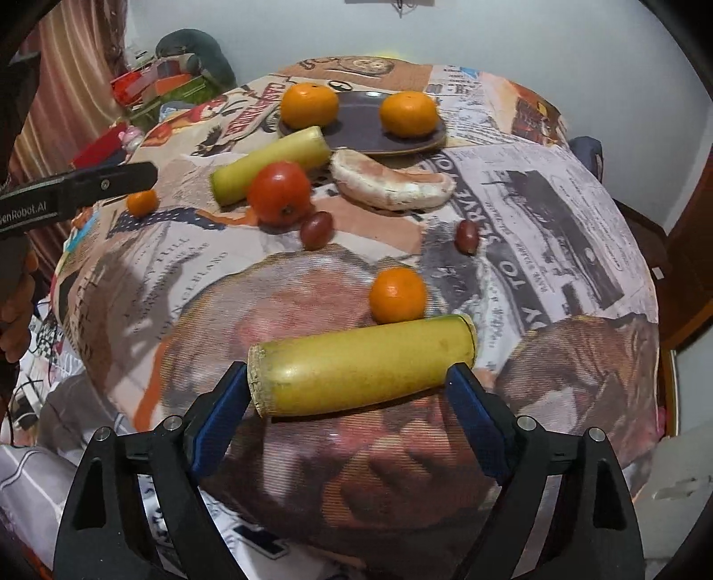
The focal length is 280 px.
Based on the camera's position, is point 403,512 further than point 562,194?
No

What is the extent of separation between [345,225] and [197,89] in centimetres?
162.8

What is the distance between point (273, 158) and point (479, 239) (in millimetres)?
171

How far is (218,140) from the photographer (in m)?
0.30

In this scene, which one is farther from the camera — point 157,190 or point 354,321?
point 157,190

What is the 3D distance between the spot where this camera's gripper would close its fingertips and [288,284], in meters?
0.07

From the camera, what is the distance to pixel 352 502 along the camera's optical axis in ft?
0.31

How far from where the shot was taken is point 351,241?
187 mm

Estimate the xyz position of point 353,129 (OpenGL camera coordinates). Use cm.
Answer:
(0.6, 19.3, -27.8)

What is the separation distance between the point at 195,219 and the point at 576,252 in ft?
1.10

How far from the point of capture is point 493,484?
0.10 m

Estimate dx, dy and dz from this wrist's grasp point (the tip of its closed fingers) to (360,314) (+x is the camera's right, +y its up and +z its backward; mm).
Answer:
(6, 26, -30)

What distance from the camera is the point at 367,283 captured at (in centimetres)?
17.0

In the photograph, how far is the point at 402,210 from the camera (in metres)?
0.21

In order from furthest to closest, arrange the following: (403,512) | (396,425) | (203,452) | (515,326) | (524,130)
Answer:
(524,130) > (515,326) > (396,425) > (403,512) > (203,452)

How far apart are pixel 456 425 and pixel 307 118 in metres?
0.30

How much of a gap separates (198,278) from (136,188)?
73mm

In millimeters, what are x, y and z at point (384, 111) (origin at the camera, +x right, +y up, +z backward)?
(38, 194, -242)

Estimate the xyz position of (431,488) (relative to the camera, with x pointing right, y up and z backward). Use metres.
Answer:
(0.038, -0.088, -0.099)

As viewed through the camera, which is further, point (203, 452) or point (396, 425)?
point (396, 425)

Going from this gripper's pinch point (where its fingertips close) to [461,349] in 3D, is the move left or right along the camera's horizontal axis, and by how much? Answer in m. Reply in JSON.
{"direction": "right", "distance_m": 0.053}

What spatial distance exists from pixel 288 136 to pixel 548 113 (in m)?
0.57

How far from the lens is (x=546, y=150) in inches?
10.20

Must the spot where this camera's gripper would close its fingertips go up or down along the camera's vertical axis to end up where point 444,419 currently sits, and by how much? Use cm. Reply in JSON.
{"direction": "down", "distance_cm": 2.4}

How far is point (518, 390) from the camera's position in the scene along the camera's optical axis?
131 millimetres

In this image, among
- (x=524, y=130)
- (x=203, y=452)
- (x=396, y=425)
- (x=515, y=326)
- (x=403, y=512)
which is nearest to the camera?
(x=203, y=452)

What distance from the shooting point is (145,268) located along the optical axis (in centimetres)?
17.1
